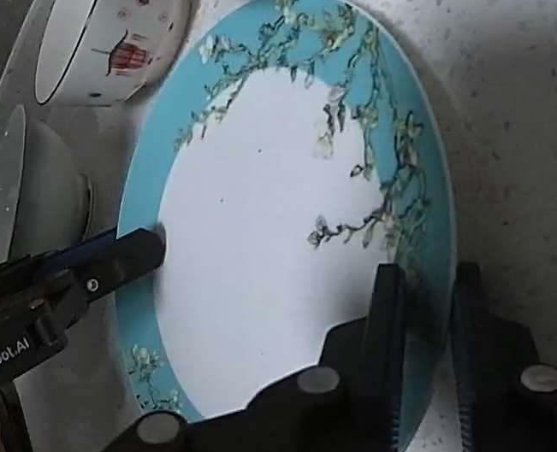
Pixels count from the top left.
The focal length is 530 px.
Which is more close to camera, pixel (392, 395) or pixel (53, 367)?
pixel (392, 395)
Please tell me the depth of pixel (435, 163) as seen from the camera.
~0.122 meters
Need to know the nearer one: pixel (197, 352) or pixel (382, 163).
pixel (382, 163)
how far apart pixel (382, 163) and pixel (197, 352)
~0.116 meters
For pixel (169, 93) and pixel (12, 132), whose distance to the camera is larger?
pixel (12, 132)
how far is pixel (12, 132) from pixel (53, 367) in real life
~0.188 meters
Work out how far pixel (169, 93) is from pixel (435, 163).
~0.146 meters
